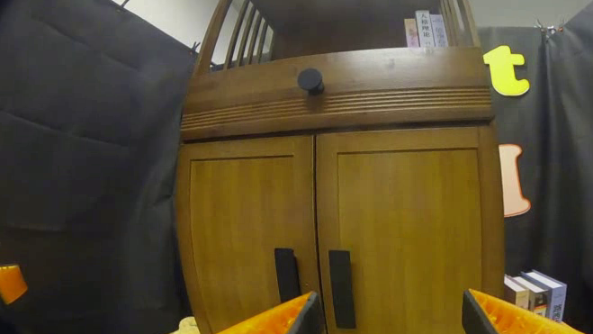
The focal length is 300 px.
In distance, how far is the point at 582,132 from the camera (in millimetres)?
597

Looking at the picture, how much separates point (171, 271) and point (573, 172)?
174.3 centimetres

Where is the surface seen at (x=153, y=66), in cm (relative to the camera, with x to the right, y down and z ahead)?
(-73.8, -52.2, 121.0)

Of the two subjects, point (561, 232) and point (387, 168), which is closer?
point (387, 168)

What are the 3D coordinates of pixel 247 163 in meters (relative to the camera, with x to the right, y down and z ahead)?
(-0.082, -0.006, 0.470)

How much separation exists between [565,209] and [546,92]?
0.567 metres

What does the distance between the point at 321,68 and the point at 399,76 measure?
129 millimetres

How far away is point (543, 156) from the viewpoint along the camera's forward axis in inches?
31.44

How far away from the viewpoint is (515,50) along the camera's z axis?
905mm

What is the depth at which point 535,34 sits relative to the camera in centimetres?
86.1

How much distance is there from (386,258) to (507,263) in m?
0.811

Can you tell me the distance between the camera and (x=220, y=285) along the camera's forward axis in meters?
0.461

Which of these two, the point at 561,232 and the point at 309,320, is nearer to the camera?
the point at 309,320

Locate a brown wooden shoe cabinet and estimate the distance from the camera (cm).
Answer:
(339,212), 41.0 cm

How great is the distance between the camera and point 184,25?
6.091 feet

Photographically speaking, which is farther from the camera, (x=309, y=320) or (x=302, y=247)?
(x=302, y=247)

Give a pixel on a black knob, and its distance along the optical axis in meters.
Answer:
(310, 79), 0.418 meters

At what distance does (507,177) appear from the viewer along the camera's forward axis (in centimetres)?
85.6

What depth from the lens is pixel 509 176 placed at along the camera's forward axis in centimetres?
85.3
